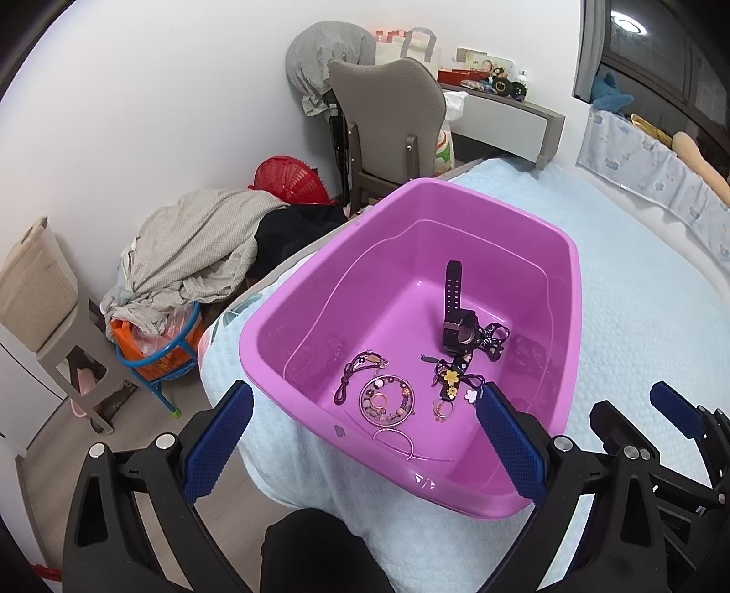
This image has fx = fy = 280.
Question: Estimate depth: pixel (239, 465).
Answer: The camera is 28.2in from pixel (239, 465).

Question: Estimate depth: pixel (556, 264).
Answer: The camera is 12.0in from pixel (556, 264).

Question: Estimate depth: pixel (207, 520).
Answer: The camera is 22.7in from pixel (207, 520).

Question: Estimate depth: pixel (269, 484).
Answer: The camera is 11.9in from pixel (269, 484).

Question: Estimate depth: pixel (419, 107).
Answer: The camera is 25.4in from pixel (419, 107).

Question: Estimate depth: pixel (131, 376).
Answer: The camera is 27.5in from pixel (131, 376).

